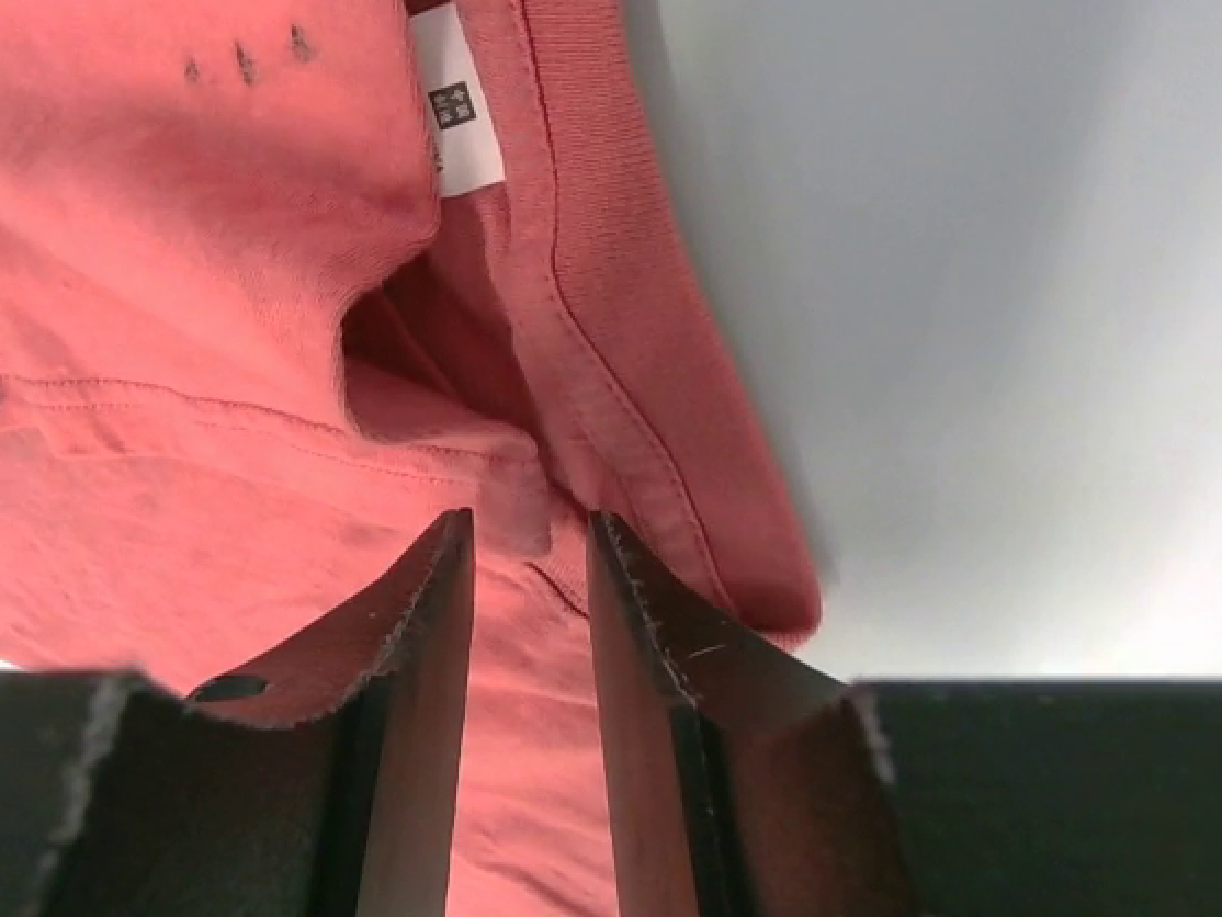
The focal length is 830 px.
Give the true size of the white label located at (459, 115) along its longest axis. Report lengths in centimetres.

2.5 centimetres

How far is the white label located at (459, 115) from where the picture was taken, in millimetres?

116 millimetres

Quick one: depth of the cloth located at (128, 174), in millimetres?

136 millimetres

